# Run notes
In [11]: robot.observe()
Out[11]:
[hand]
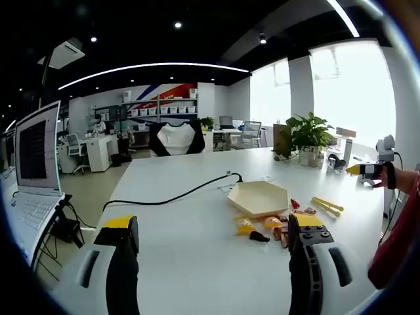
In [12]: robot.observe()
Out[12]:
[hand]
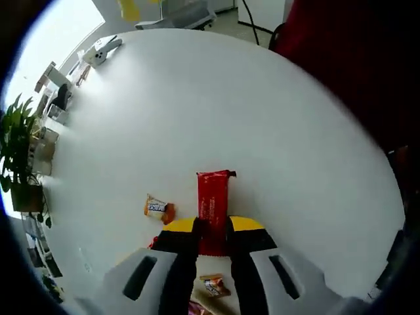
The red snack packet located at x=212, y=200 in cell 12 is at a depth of 10.9cm.
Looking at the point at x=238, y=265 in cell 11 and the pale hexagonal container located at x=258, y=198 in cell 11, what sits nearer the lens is the point at x=238, y=265 in cell 11.
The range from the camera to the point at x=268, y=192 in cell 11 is 47.3cm.
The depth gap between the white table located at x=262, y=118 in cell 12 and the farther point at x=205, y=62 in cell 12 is 3.7cm.
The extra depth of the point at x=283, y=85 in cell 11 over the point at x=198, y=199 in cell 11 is 223.7cm.
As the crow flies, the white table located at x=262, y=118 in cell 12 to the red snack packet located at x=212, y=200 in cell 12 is 11.0cm.
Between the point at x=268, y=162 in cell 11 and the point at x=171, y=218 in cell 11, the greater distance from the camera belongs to the point at x=268, y=162 in cell 11.
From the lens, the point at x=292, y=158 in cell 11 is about 94.6cm away.
